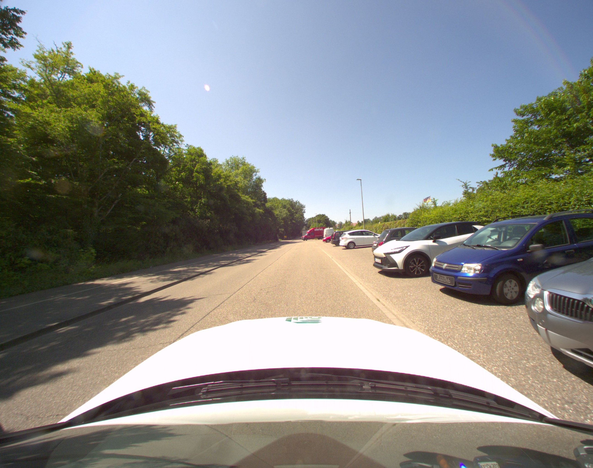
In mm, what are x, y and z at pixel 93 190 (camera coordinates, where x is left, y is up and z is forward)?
(12949, 2590, 13871)

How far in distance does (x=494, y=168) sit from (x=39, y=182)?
2747 centimetres

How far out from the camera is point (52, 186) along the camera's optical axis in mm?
10745

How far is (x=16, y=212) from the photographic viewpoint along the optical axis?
401 inches

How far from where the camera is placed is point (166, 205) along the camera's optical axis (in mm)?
17021

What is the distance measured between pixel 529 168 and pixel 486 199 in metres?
9.38

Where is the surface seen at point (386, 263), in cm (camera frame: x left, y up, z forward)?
(-282, -101, 725)

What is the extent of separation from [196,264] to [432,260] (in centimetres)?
1319

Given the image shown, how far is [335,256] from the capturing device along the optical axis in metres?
13.9

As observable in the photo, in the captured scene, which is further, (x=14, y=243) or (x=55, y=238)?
(x=55, y=238)

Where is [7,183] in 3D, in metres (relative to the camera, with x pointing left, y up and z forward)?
(12.74, 2.12, 9.64)

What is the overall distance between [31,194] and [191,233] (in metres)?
11.9

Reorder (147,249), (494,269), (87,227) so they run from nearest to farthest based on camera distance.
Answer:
(494,269) → (87,227) → (147,249)

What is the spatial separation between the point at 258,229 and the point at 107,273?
3681cm

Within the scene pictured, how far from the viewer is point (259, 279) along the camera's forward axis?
304 inches

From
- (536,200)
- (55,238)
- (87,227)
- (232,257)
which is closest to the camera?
(536,200)

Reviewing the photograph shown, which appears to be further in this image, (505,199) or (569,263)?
(505,199)

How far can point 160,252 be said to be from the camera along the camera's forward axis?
1685 cm

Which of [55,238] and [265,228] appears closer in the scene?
[55,238]

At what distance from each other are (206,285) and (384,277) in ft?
19.2

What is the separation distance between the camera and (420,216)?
16085 mm

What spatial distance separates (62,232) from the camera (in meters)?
10.9

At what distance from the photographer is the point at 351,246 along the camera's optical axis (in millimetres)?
19270
